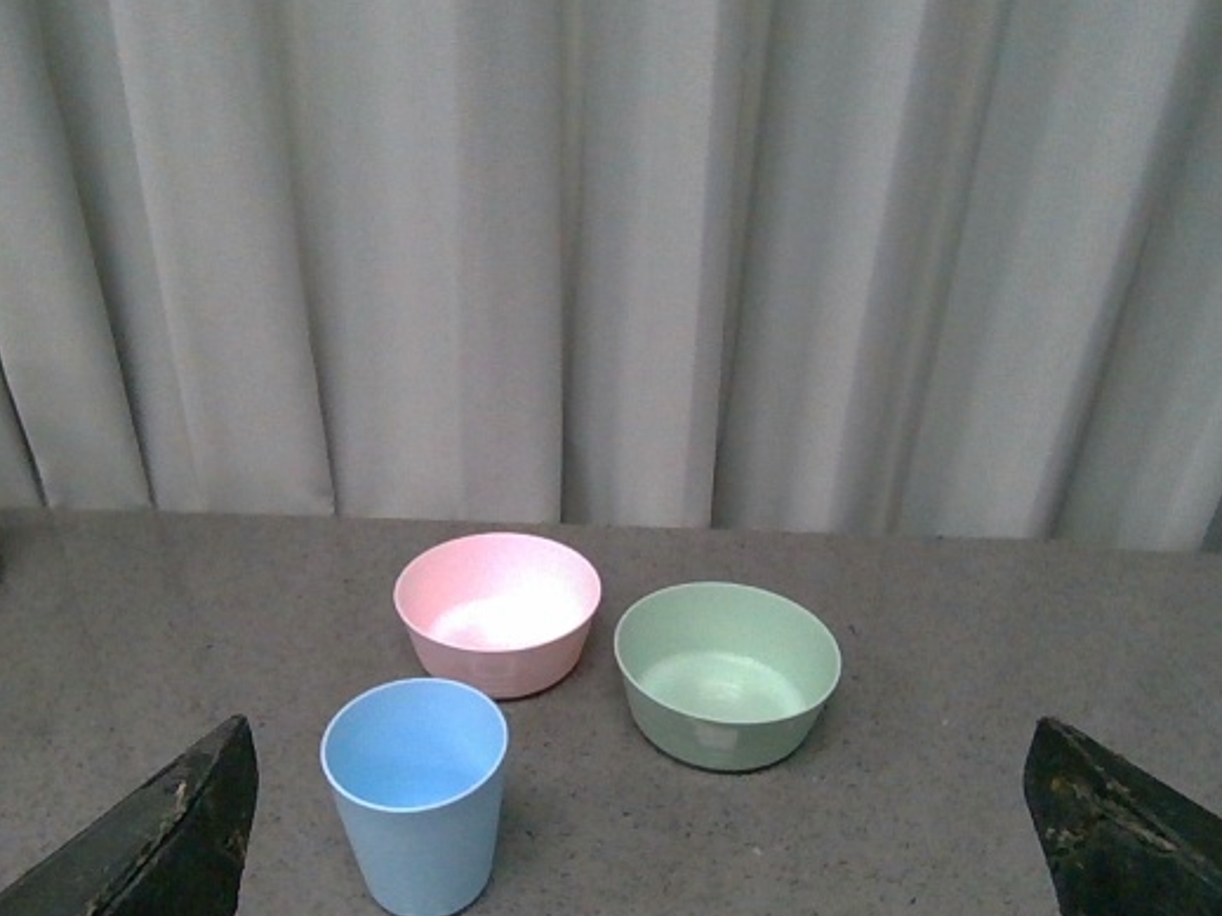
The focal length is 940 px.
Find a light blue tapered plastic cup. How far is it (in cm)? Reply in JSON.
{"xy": [415, 749], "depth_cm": 42.9}
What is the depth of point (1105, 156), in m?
0.563
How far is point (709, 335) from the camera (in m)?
0.628
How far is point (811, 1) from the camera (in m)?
0.551
